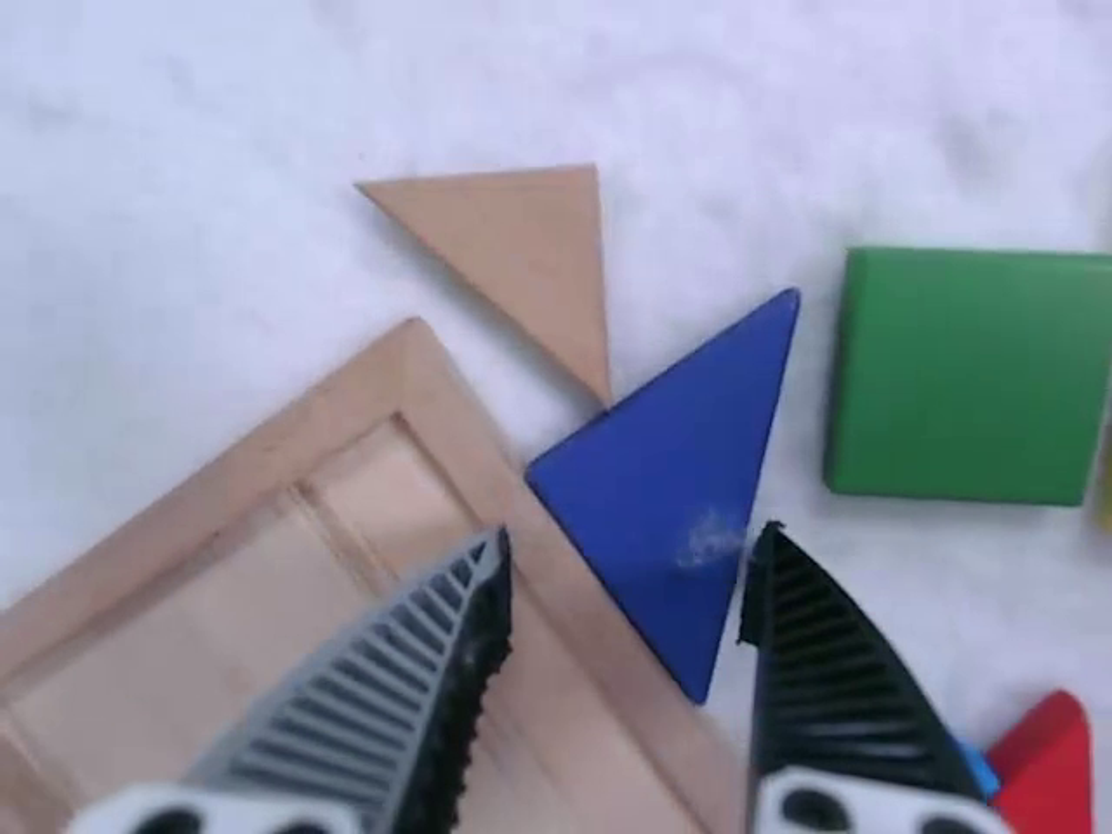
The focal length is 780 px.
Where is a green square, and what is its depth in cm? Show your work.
Position in the image: (970, 374)
Edges: (963, 498), (975, 253)
Apparent size = √((975 − 963)² + (498 − 253)²) = 245 px
True size ≈ 3.8 cm
Distance = focal length × true size ÷ apparent size = 780 × 3.8 ÷ 245 = 12.1 cm
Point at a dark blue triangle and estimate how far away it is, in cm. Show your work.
Position in the image: (650, 487)
Edges: (550, 450), (753, 498)
Apparent size = √((753 − 550)² + (498 − 450)²) = 209 px
True size ≈ 3.5 cm
Distance = focal length × true size ÷ apparent size = 780 × 3.5 ÷ 209 = 13.1 cm
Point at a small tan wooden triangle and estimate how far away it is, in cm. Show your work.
Position in the image: (518, 233)
Edges: (484, 294), (594, 169)
Apparent size = √((594 − 484)² + (294 − 169)²) = 167 px
True size ≈ 2.8 cm
Distance = focal length × true size ÷ apparent size = 780 × 2.8 ÷ 167 = 13.1 cm
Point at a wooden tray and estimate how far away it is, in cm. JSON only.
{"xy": [152, 642], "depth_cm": 15.7}
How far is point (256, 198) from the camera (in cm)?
14.3
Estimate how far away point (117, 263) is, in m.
0.15
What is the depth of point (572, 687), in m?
0.14
